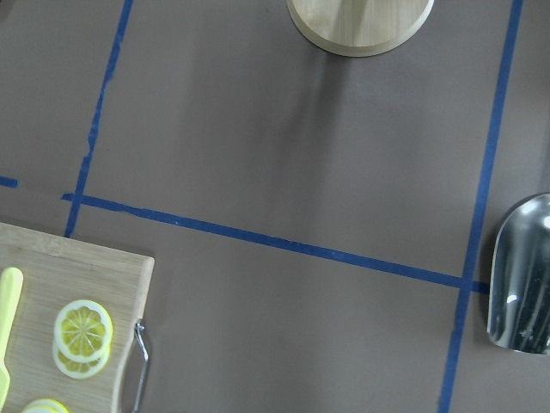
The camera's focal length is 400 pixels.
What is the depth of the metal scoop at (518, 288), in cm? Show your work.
Physical size ≈ 13.0 cm
Endpoints: (518, 206), (518, 350)
Size in the image = 350 - 206 = 144 px
Depth = focal length * physical size / size in the image = 400 * 13.0 / 144 = 36.1 cm
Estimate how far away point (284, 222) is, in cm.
40.0
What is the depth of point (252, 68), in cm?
41.9
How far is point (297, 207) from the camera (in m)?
0.400
